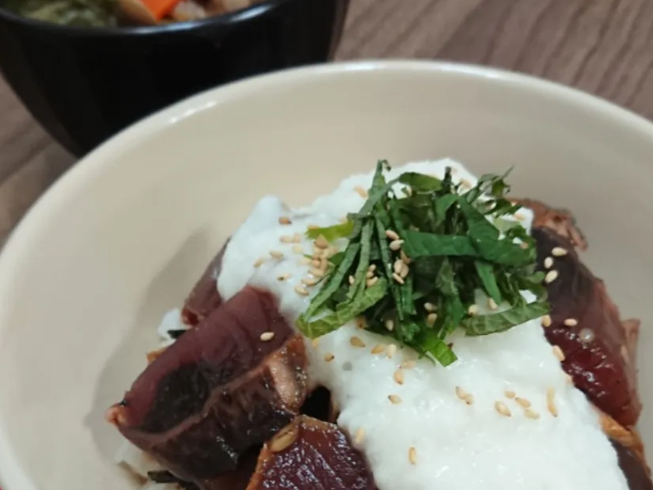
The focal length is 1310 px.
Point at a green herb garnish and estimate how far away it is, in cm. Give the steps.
Pixel: (429, 263)
Edges: (323, 279), (535, 251)
Size in the image = √((535 - 323)² + (279 - 251)²) = 214 px
Real size ≈ 4.6 cm
Depth = focal length · real size / size in the image = 1310 · 4.6 / 214 = 28.2 cm
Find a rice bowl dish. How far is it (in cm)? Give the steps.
Pixel: (394, 408)
Edges: (112, 420), (638, 399)
Size in the image = √((638 - 112)² + (420 - 399)²) = 526 px
Real size ≈ 11.0 cm
Depth = focal length · real size / size in the image = 1310 · 11.0 / 526 = 27.4 cm
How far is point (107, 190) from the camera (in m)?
0.310
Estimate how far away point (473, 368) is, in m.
0.273
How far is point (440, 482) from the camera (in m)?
0.259
